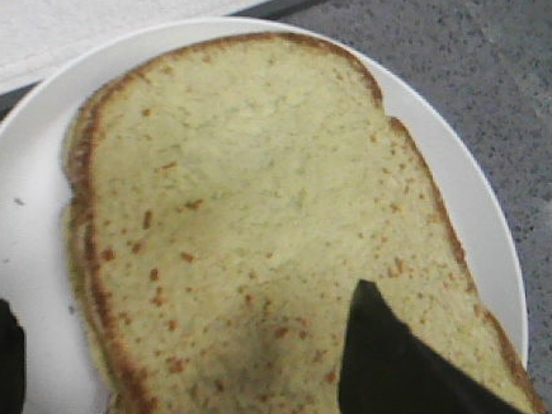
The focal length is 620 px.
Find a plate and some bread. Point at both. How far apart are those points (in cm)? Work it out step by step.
Plate: pixel (3, 245), depth ~ 18.8 cm
Bread: pixel (245, 180), depth ~ 17.0 cm
Gap across the image ~ 7.4 cm
Depth gap = 18.8 - 17.0 = 1.8 cm
Straight-line distance = sqrt(gap across the image**2 + depth gap**2) = sqrt(7.4**2 + 1.8**2) = 7.6 cm
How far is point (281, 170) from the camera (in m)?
0.173
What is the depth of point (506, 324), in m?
0.206
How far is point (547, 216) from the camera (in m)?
0.244
